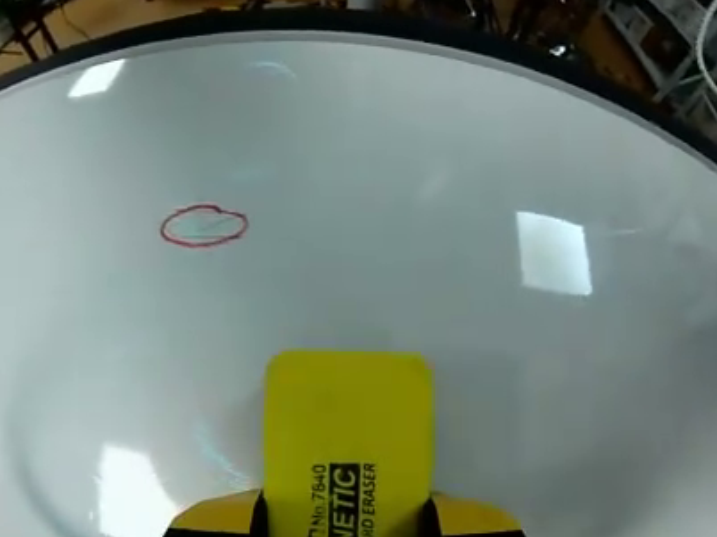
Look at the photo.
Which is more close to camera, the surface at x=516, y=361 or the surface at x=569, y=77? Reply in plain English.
The surface at x=516, y=361.
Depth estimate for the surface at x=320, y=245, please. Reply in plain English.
14.8 cm, roughly.
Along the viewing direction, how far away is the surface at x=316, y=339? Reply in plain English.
Roughly 13.3 cm from the viewpoint.
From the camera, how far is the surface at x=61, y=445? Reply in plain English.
I'd say 10.7 cm.
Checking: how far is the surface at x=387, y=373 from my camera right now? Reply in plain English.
Looks like 9.8 cm.
